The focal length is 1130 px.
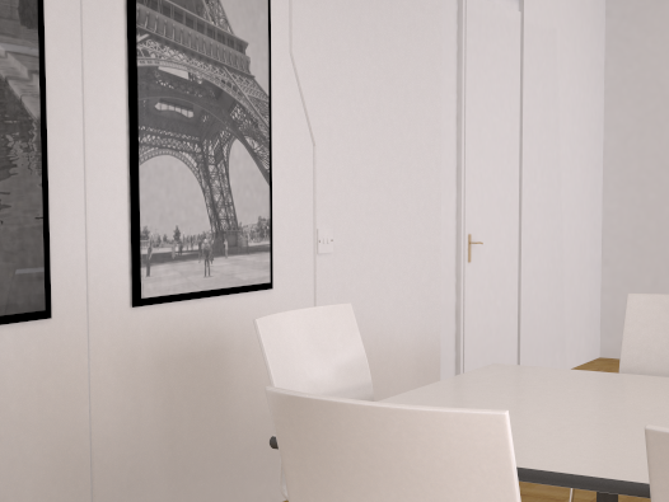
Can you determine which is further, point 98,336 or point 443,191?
point 443,191

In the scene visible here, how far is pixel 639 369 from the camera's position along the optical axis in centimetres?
366

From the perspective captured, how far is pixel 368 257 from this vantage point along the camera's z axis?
5.13 meters

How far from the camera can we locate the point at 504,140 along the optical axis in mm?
6696

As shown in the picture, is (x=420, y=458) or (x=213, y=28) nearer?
(x=420, y=458)

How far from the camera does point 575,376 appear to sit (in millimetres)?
3292

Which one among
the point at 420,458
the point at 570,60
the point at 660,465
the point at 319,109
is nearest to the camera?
the point at 660,465

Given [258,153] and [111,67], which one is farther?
[258,153]

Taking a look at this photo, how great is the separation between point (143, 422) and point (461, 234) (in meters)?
2.76

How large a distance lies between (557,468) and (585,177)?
235 inches

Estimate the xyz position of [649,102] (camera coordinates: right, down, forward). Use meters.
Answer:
(2.29, -1.09, 8.06)

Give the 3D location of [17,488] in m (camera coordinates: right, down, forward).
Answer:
(-0.94, 0.71, 3.46)

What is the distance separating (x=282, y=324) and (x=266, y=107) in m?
1.49

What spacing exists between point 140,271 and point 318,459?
199 centimetres

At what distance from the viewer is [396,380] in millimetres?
5382

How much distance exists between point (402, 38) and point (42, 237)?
239 centimetres

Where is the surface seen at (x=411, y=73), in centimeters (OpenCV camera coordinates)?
(37, -85, 542)

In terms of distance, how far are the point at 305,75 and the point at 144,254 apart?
1.20 meters

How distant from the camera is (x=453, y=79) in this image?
616 cm

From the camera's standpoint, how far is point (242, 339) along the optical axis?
4364 mm

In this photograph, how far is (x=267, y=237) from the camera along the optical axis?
14.6 ft

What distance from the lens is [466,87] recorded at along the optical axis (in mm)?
6244

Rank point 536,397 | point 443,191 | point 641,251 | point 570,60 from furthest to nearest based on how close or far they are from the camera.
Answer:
1. point 641,251
2. point 570,60
3. point 443,191
4. point 536,397
